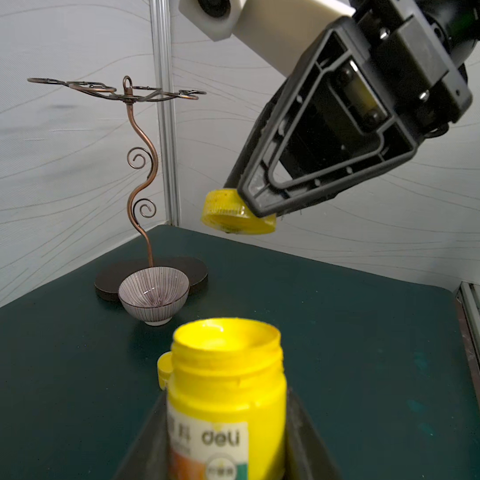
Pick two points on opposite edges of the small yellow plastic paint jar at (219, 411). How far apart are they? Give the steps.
Real span ≈ 2.9 cm
Endpoints: (168, 411), (285, 411)
Apparent span = 285 - 168 = 117 px
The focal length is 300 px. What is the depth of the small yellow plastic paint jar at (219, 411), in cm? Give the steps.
Depth = focal length × real span / apparent span = 300 × 2.9 / 117 = 7.4 cm
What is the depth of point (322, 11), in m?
0.141
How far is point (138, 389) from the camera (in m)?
0.373
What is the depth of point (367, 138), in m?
0.134
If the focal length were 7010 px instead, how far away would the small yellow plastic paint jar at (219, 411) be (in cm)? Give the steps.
Depth = focal length × real span / apparent span = 7010 × 2.9 / 117 = 173.8 cm
